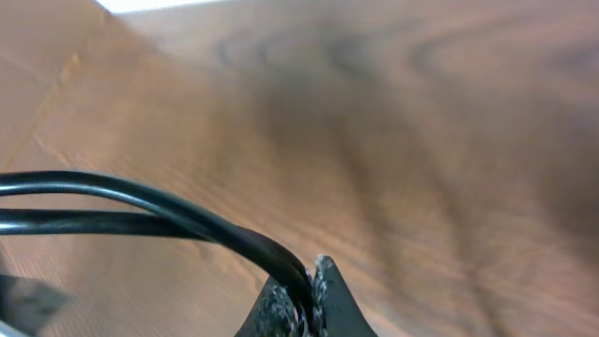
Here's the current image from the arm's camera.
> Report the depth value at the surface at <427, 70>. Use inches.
11.5 in
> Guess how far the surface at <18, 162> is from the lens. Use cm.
72.6 cm
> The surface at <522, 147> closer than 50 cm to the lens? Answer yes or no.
yes
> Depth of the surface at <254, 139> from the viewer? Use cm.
36.9 cm
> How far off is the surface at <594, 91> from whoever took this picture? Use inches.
8.7 in
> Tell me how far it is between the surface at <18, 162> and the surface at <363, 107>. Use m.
0.786 m
